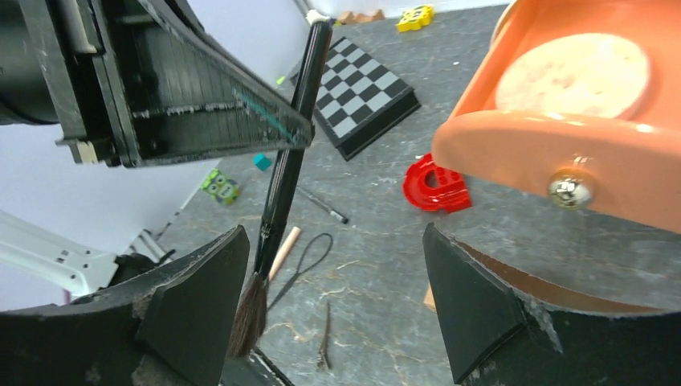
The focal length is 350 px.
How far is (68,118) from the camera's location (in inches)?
5.62

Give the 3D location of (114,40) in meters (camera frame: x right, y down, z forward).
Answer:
(-0.092, -0.063, 0.141)

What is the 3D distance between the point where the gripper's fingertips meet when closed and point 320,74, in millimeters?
79

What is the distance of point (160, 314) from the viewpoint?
0.245 ft

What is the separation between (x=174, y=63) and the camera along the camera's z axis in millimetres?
156

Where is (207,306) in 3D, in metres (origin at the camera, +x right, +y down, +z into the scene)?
(-0.038, 0.033, 0.101)

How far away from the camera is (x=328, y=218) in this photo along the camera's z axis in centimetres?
54.4

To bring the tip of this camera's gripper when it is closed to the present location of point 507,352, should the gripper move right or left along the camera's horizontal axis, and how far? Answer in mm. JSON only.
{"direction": "right", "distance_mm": 38}

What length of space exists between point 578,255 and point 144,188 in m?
0.84

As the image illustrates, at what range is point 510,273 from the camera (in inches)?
3.60

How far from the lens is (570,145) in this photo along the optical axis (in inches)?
6.55

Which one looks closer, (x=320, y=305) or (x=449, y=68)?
(x=320, y=305)

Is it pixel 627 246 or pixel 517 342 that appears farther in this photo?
pixel 627 246

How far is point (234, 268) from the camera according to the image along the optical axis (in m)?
0.13

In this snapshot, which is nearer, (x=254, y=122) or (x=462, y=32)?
(x=254, y=122)

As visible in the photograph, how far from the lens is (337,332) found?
0.43m

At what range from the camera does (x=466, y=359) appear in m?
0.10

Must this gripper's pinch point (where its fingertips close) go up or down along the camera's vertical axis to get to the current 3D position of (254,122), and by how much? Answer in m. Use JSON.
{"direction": "up", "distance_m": 0.051}

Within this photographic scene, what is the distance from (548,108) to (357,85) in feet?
1.46

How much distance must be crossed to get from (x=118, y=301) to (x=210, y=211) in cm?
69.7

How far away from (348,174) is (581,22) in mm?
374

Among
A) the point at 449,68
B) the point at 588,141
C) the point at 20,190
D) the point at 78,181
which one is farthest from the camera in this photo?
the point at 78,181

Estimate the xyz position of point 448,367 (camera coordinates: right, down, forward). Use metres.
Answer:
(0.110, 0.173, 0.346)

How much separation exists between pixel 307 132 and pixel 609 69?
0.664 ft

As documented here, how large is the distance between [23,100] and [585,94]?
0.31 m

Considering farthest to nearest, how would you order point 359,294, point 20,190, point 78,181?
point 78,181 → point 20,190 → point 359,294

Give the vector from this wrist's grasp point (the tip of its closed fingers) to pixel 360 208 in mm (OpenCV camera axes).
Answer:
(33, 5, 373)
